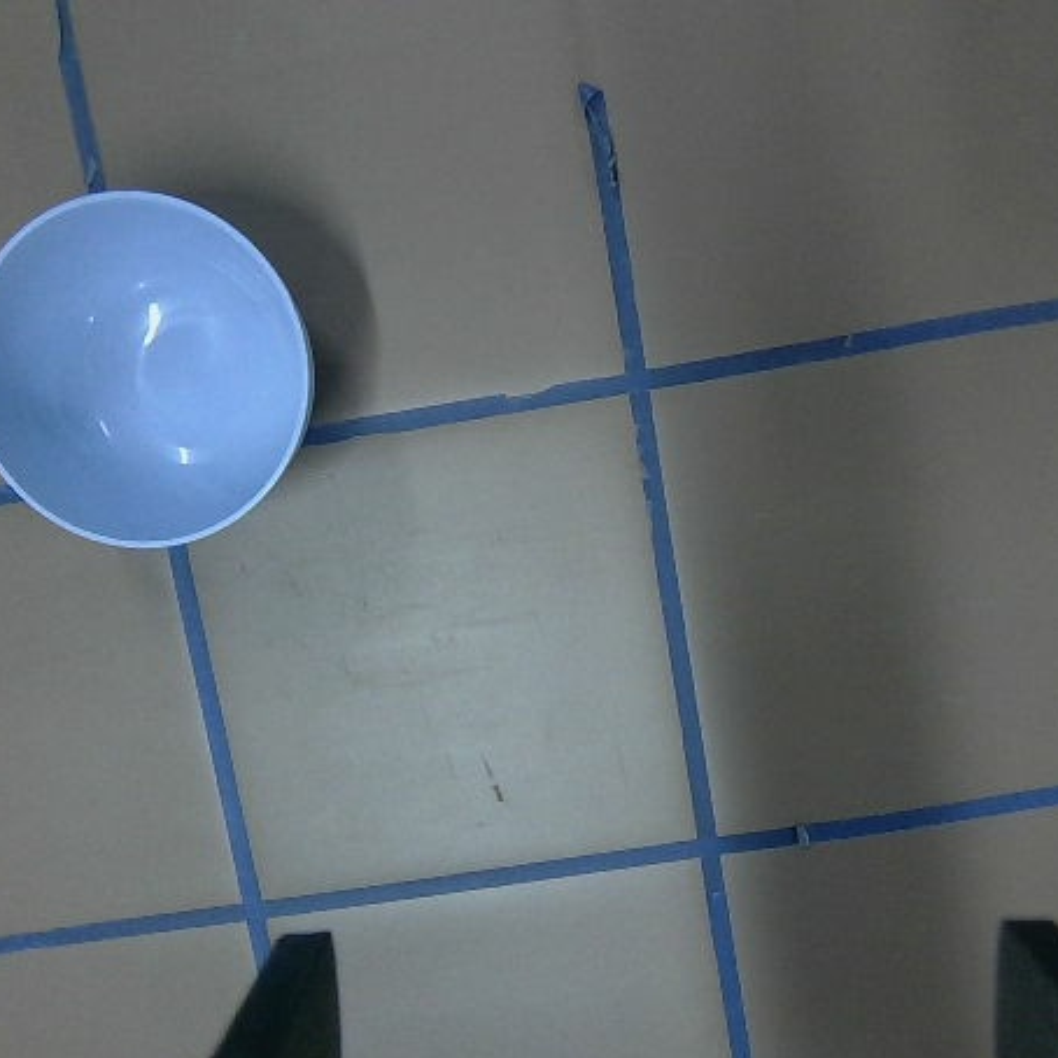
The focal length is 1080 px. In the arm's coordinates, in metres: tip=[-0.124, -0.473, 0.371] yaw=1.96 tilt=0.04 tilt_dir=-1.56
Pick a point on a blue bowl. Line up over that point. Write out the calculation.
Blue bowl: pixel (136, 348)
Going straight down, the gripper lands at: (634, 603)
Gap right in the image ≈ -0.235 m
Gap up in the image ≈ 0.129 m
Image right, in the arm's axes = (cos(yaw), sin(yaw)) = (cos(1.96), sin(1.96)) = (-0.379, 0.925)
Image up, in the arm's axes = (-sin(yaw), cos(yaw)) = (-0.925, -0.379)
Move = gap right × image right + gap up × image up = -0.235 × (-0.379, 0.925) + 0.129 × (-0.925, -0.379) = (-0.030, -0.266) m
Target = tip + move = (-0.124, -0.473) + (-0.030, -0.266) = (-0.154, -0.739) m
Length of the move = √((-0.030)² + (-0.266)²) = 0.268 m
Lined up to begin with (within 0.02 m)? 0.268 ≥ 0.02, so no
